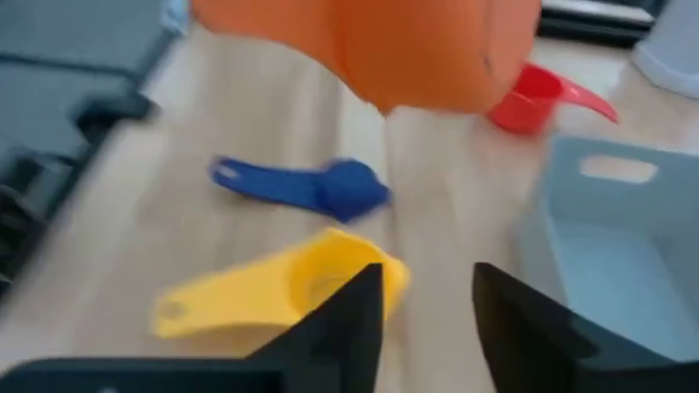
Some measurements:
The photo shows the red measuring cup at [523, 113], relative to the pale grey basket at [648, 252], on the left.
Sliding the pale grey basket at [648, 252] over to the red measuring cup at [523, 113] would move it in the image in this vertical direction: up.
